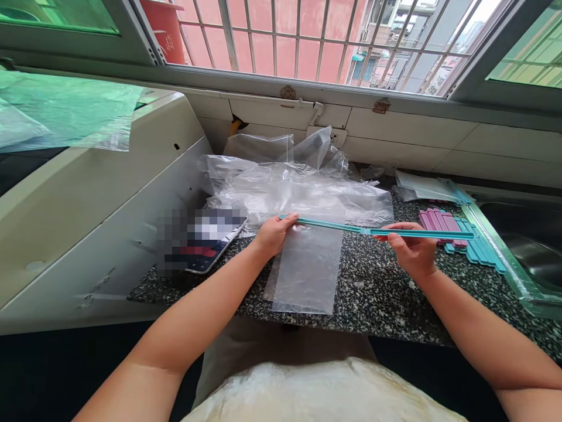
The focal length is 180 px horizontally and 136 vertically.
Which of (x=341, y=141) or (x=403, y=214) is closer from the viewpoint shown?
(x=403, y=214)

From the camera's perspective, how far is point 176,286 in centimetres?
33.2

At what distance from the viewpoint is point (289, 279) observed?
0.977 ft

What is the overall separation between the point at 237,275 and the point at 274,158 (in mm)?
423

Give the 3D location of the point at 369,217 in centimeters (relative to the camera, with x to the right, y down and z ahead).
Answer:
(21.2, 2.0, 41.7)

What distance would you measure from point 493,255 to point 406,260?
28.7 centimetres

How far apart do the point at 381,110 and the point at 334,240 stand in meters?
0.46

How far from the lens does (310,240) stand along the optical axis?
0.32 meters

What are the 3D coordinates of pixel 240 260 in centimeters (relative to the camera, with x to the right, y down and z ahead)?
(-6.0, 9.9, 29.2)

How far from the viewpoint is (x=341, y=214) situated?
1.109 feet

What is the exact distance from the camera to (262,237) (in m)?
0.30

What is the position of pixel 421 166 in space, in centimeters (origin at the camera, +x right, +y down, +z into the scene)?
(48.2, -20.1, 57.5)

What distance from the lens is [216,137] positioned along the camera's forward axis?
625 mm

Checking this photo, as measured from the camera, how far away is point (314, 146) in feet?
1.78

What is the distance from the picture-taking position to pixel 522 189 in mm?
566

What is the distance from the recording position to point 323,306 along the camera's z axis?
0.938ft

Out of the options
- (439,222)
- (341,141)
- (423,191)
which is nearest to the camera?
(439,222)

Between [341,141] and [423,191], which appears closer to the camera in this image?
[423,191]

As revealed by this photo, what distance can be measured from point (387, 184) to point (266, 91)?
470mm

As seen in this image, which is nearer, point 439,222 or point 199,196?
point 439,222

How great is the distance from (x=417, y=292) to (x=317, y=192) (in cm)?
31.7

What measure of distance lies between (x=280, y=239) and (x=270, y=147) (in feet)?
1.19

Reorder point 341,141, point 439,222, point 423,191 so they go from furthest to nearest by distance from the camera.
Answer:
point 341,141
point 423,191
point 439,222
